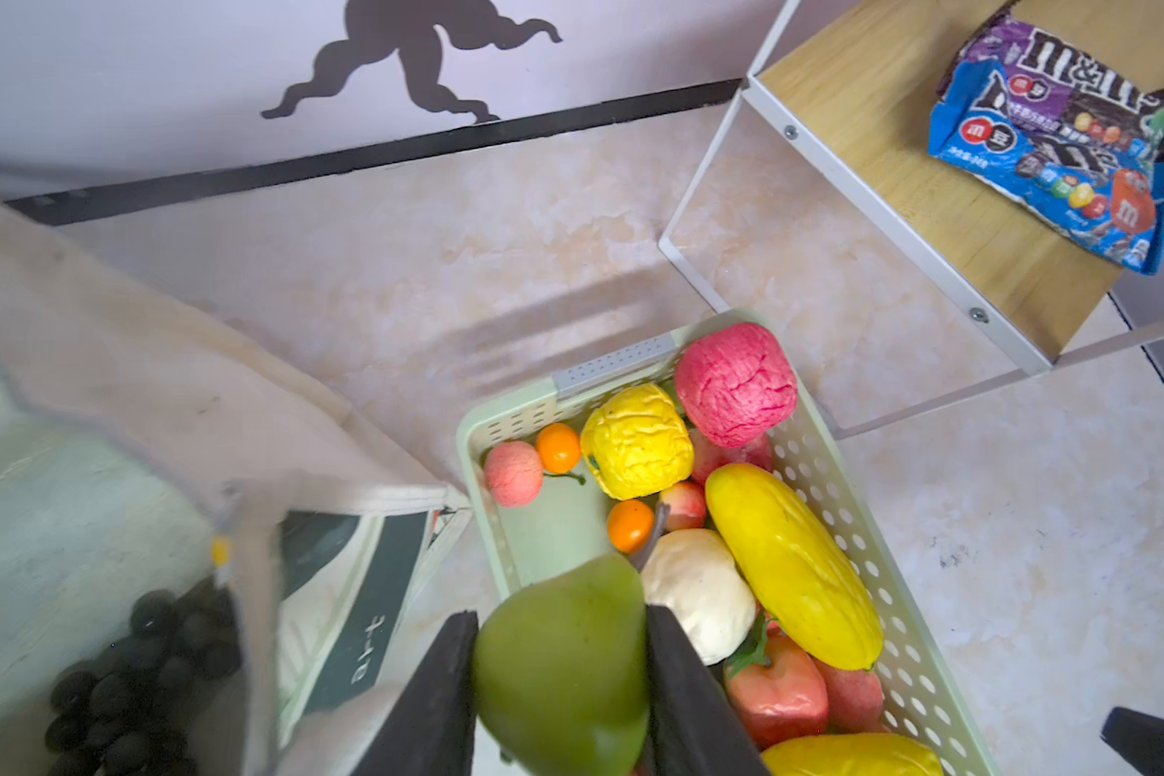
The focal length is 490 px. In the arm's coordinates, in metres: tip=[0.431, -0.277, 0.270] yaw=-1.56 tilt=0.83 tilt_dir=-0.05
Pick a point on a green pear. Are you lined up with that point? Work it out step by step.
Green pear: at (558, 647)
Spot straight below the gripper: (551, 643)
Error right in the picture ~ 0.000 m
Error up in the picture ~ 0.002 m
Picture right, in the arm's axes = (cos(yaw), sin(yaw)) = (cos(-1.56), sin(-1.56)) = (0.011, -1.000)
Picture up, in the arm's axes = (-sin(yaw), cos(yaw)) = (1.000, 0.011)
Move = error right * picture right + error up * picture up = 0.000 * (0.011, -1.000) + 0.002 * (1.000, 0.011) = (0.002, 0.000) m
New position = tip + move = (0.431, -0.277) + (0.002, 0.000) = (0.433, -0.277) m
Length of the move = sqrt(0.002**2 + 0.000**2) = 0.002 m
Lined up (within 0.02 m)? 0.002 < 0.02, so yes
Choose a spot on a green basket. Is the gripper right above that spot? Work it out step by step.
Green basket: at (544, 537)
Spot straight below the gripper: (551, 643)
Error right in the picture ~ 0.013 m
Error up in the picture ~ 0.027 m
Picture right, in the arm's axes = (cos(yaw), sin(yaw)) = (cos(-1.56), sin(-1.56)) = (0.011, -1.000)
Picture up, in the arm's axes = (-sin(yaw), cos(yaw)) = (1.000, 0.011)
Move = error right * picture right + error up * picture up = 0.013 * (0.011, -1.000) + 0.027 * (1.000, 0.011) = (0.027, -0.013) m
New position = tip + move = (0.431, -0.277) + (0.027, -0.013) = (0.458, -0.290) m
Length of the move = sqrt(0.027**2 + (-0.013)**2) = 0.030 m
Lined up (within 0.02 m)? 0.030 >= 0.02, so no
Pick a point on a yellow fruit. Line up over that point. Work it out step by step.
Yellow fruit: at (798, 571)
Spot straight below the gripper: (551, 643)
Error right in the picture ~ 0.146 m
Error up in the picture ~ 0.008 m
Picture right, in the arm's axes = (cos(yaw), sin(yaw)) = (cos(-1.56), sin(-1.56)) = (0.011, -1.000)
Picture up, in the arm's axes = (-sin(yaw), cos(yaw)) = (1.000, 0.011)
Move = error right * picture right + error up * picture up = 0.146 * (0.011, -1.000) + 0.008 * (1.000, 0.011) = (0.010, -0.146) m
New position = tip + move = (0.431, -0.277) + (0.010, -0.146) = (0.441, -0.423) m
Length of the move = sqrt(0.010**2 + (-0.146)**2) = 0.146 m
Already lined up (within 0.02 m)? 0.146 >= 0.02, so no
